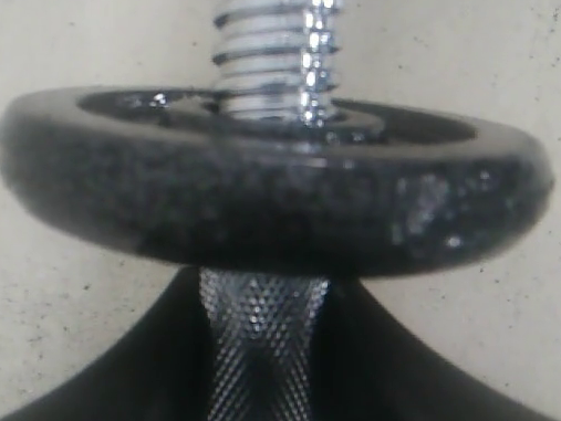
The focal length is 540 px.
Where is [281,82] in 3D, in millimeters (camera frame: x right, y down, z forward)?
(0, -22, 94)

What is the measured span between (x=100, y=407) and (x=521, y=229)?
0.424ft

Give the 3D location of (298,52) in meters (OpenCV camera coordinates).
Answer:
(0.003, -0.027, 0.093)

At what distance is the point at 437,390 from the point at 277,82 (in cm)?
5.5

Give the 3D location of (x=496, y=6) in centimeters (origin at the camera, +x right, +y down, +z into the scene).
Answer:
(6.0, -5.7, 15.4)

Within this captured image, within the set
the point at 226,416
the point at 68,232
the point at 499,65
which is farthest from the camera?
the point at 499,65

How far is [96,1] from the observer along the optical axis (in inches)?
5.41

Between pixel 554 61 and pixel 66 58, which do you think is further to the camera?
pixel 554 61

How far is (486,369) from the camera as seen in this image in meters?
0.167

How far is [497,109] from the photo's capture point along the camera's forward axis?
0.158 m

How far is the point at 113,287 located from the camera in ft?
0.484

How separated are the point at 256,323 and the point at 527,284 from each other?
10.2 cm

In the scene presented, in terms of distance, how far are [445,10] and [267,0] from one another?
0.080 m

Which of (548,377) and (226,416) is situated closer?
(226,416)

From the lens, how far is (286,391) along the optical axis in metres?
0.102

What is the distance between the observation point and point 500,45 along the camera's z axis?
0.156 meters

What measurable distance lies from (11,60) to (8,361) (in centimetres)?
8.0

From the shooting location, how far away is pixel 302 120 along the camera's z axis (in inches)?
3.79

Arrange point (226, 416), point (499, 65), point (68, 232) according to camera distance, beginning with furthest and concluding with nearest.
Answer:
point (499, 65)
point (68, 232)
point (226, 416)

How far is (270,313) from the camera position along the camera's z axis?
0.326 feet

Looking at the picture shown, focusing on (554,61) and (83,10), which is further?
(554,61)

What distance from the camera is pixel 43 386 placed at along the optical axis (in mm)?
148
